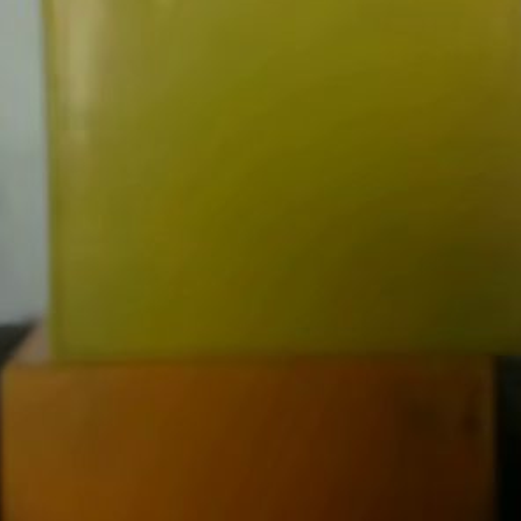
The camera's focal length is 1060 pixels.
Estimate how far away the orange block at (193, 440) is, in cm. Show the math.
Physical size: about 4.2 cm
Endpoints: (0, 440), (493, 440)
Size in pixels = 493 - 0 = 493 px
Depth = focal length * physical size / size in pixels = 1060 * 4.2 / 493 = 9.0 cm
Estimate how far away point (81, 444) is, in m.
0.091
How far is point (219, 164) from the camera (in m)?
0.093
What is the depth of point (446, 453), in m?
0.090
